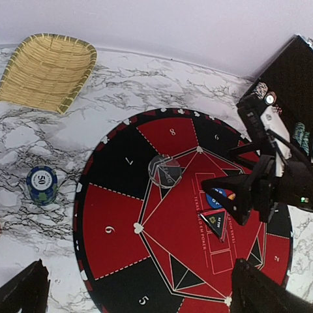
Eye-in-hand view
Input: Give me the fingertip distance to the woven basket at (x=47, y=71).
Output: 0.417 m.
